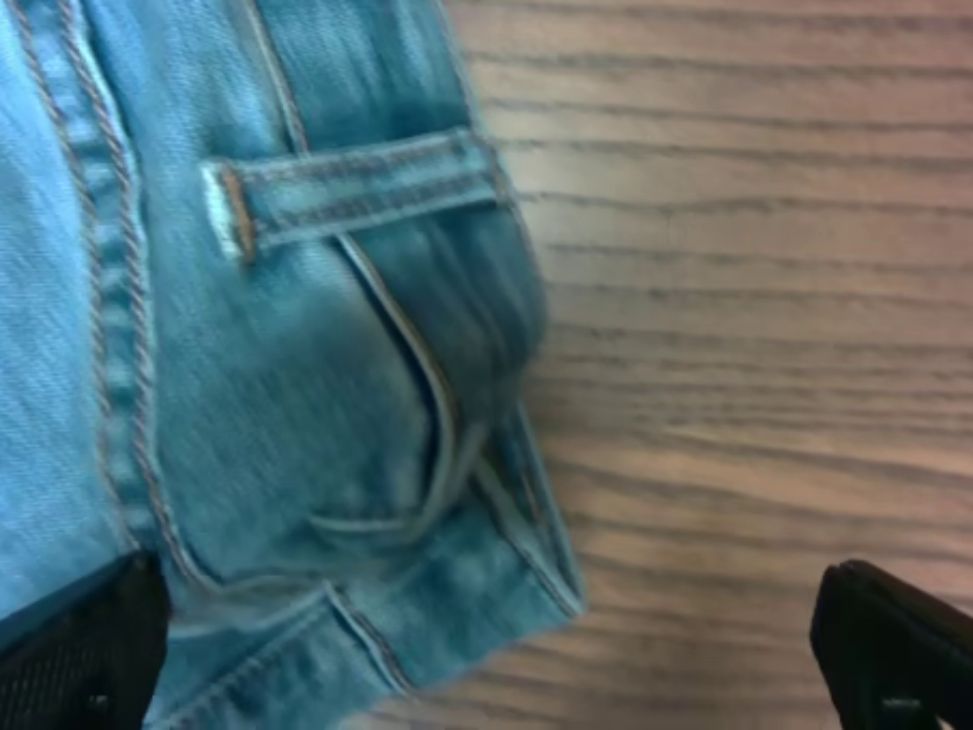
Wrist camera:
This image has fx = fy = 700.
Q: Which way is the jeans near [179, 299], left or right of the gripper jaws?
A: left
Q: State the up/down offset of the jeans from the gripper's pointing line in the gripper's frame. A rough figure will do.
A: up 2 centimetres
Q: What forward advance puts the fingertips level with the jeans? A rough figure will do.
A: 6 centimetres
